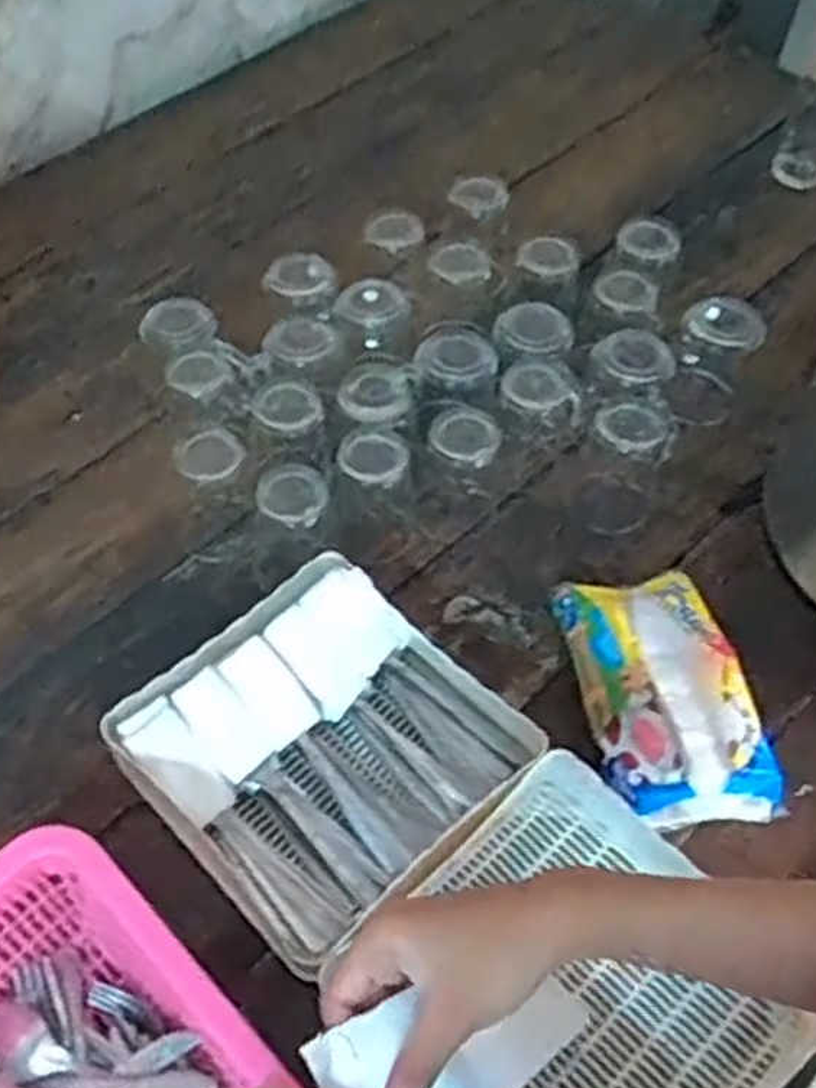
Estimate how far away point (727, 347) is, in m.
0.818
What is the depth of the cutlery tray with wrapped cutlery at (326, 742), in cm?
66.7
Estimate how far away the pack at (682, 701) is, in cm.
68.6
